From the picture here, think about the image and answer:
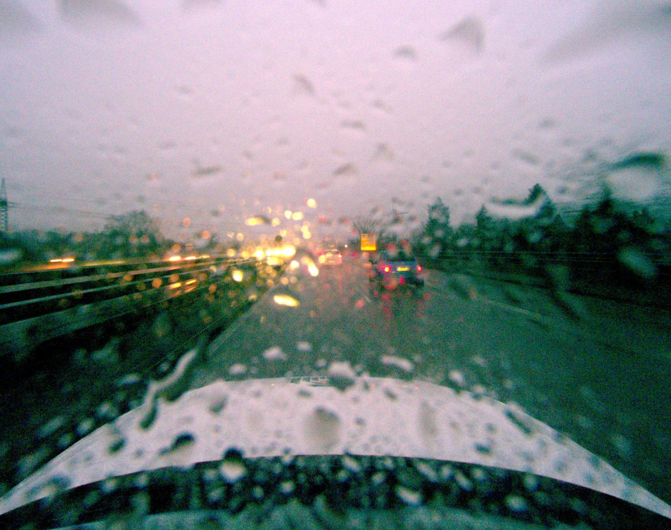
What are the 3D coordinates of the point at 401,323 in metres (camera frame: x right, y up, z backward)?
(2.15, -1.92, -11.82)

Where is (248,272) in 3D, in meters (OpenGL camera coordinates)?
(-3.63, -0.31, -13.96)

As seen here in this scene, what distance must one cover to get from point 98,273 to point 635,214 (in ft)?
84.3

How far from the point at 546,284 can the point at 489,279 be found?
3304 mm

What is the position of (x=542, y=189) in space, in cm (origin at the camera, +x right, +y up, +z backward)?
(4351, 1583, -7486)

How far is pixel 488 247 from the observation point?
2502cm

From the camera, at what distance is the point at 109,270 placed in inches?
261

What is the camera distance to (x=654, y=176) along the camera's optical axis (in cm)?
1751

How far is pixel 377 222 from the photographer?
71003 mm

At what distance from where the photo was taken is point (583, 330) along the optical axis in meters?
6.46

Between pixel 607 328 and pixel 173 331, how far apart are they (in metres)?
7.72

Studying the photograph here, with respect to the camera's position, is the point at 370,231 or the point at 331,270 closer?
the point at 331,270

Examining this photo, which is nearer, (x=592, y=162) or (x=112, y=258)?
(x=592, y=162)

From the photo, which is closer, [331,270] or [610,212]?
[610,212]

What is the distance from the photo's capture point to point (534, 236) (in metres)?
21.4

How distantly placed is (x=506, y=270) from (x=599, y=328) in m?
10.6

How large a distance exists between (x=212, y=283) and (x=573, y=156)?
66.5ft

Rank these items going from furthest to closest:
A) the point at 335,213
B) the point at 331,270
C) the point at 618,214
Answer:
the point at 335,213, the point at 331,270, the point at 618,214

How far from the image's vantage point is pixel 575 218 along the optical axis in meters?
18.8

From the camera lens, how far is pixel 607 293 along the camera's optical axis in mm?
10933

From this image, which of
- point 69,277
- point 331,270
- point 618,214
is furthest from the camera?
point 331,270

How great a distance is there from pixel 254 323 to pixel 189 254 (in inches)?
1020

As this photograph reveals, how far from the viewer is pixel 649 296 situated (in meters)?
9.72
